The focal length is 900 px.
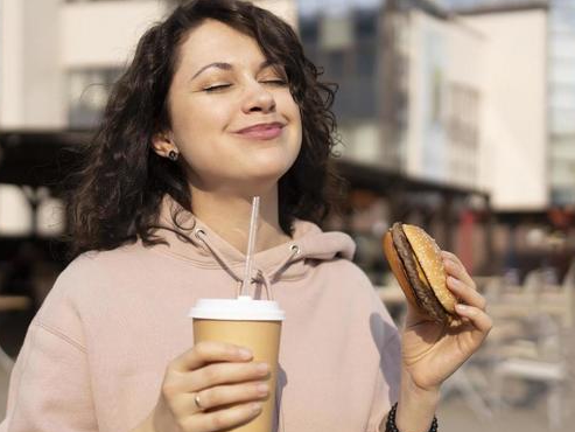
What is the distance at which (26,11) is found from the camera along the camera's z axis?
3096cm

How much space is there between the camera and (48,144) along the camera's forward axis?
11433 millimetres

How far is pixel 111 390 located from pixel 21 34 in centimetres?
3135

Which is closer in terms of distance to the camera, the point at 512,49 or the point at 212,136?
the point at 212,136

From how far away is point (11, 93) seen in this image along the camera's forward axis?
31080 millimetres

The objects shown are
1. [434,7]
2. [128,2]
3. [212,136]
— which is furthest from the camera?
[434,7]

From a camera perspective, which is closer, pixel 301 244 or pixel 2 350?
pixel 301 244

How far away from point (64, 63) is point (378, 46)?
39.5 feet

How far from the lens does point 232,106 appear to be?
5.06 feet

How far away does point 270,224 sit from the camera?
5.67 feet

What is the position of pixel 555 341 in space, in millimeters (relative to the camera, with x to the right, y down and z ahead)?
(2569, 1202, 8636)

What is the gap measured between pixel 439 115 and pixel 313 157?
128ft

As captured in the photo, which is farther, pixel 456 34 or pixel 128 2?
pixel 456 34

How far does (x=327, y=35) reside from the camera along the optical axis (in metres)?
36.0

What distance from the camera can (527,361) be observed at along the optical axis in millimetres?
8484

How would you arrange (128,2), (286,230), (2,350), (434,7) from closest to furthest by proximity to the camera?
1. (286,230)
2. (2,350)
3. (128,2)
4. (434,7)

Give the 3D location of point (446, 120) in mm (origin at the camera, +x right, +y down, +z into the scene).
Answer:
(7117, -4258, 40782)

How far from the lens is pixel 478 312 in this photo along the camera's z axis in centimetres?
142

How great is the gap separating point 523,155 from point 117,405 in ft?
151

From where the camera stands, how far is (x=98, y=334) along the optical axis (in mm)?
1456

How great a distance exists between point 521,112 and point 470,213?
18.0m

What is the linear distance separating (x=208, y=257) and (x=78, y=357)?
310 millimetres

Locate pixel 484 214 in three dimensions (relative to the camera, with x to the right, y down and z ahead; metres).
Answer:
(6.15, -0.05, 28.28)
